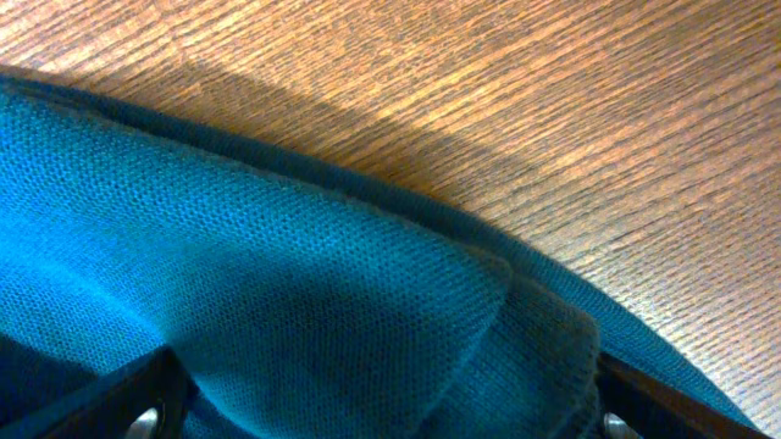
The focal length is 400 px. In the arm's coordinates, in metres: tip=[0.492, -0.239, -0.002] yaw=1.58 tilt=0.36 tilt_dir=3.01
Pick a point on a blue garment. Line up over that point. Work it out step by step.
Blue garment: pixel (361, 318)
Where the gripper would land: (386, 363)
Offset right in the picture ≈ -0.006 m
Offset up in the picture ≈ 0.017 m
Picture right, in the arm's axes = (cos(yaw), sin(yaw)) = (cos(1.58), sin(1.58)) = (-0.009, 1.000)
Picture up, in the arm's axes = (-sin(yaw), cos(yaw)) = (-1.000, -0.009)
Move = offset right × picture right + offset up × picture up = -0.006 × (-0.009, 1.000) + 0.017 × (-1.000, -0.009) = (-0.017, -0.006) m
Goal = tip + move = (0.492, -0.239) + (-0.017, -0.006) = (0.475, -0.245) m
Length of the move = √((-0.017)² + (-0.006)²) = 0.018 m
Already lined up (within 0.02 m)? 0.018 < 0.02, so yes
